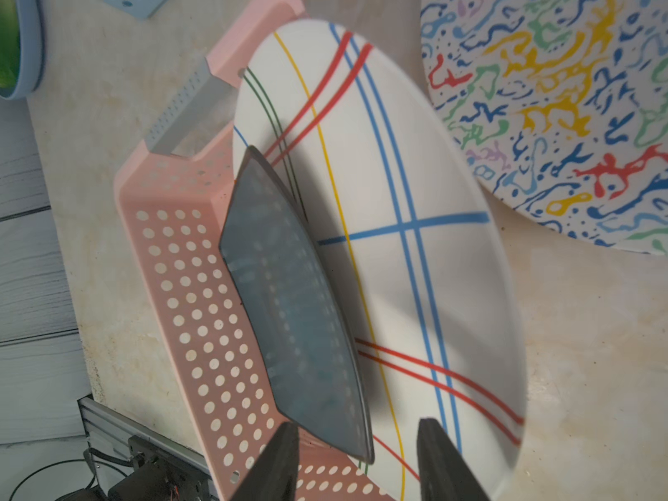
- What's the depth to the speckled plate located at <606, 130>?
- Approximately 13.5 cm.
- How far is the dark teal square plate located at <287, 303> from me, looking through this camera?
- Approximately 16.0 cm.
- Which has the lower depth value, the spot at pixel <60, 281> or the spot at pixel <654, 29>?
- The spot at pixel <654, 29>.
